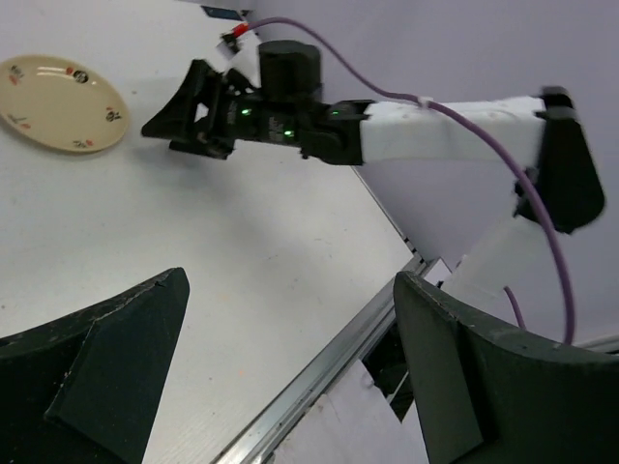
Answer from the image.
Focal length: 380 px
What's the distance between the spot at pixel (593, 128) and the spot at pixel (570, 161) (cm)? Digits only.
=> 38.5
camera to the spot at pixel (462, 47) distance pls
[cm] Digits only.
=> 69.5
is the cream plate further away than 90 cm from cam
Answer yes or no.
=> no
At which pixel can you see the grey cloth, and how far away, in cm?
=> not visible
